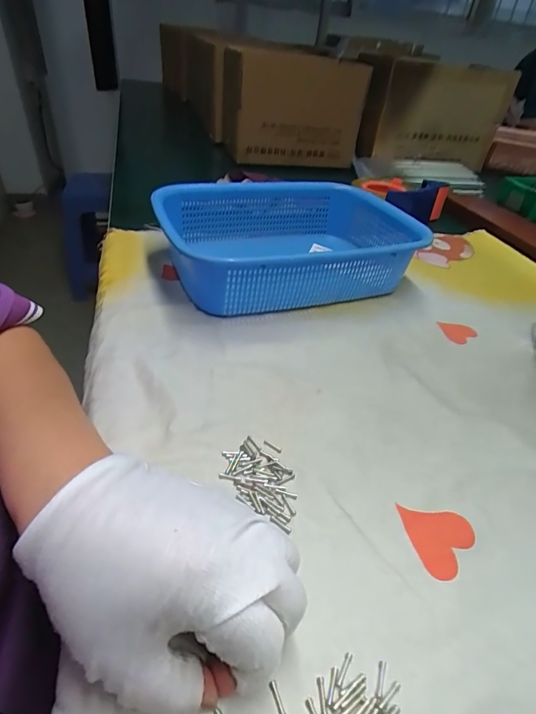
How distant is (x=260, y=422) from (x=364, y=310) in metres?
0.209

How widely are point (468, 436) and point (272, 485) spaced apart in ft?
0.544

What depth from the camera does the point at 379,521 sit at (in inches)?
9.80

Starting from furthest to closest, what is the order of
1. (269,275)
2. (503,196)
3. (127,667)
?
(503,196), (269,275), (127,667)

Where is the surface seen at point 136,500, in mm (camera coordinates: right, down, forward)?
(-58, 63, 177)

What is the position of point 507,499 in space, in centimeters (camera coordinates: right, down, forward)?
(16.4, 9.7, 27.3)

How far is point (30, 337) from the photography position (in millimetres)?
290

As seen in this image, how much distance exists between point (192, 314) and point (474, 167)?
3.026 ft

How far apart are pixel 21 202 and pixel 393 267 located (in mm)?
2477

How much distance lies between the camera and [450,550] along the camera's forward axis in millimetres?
240

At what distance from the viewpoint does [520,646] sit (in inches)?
8.02

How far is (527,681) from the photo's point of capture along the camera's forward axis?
19.2 cm

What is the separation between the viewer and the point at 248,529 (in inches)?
7.26

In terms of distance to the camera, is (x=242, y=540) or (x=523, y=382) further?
(x=523, y=382)

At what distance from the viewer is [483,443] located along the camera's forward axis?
31.0 cm

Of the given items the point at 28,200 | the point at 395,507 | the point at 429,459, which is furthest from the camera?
the point at 28,200

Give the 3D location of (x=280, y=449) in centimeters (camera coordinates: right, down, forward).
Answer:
(0.9, 6.5, 28.3)

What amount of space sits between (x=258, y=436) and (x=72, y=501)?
0.469 ft

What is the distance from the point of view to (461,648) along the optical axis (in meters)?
0.201

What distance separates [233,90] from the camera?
2.687 ft

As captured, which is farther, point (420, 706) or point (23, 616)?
point (23, 616)

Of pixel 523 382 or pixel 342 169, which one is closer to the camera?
pixel 523 382

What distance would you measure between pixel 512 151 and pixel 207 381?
114.8 centimetres
